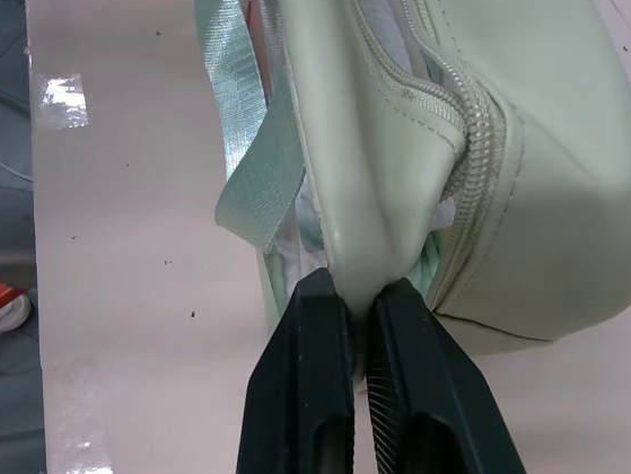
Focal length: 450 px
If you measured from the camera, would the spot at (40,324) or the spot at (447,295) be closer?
spot at (447,295)
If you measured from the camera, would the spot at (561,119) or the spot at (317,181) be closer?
spot at (317,181)
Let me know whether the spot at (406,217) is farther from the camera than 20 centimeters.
no
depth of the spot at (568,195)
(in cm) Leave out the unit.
9.3
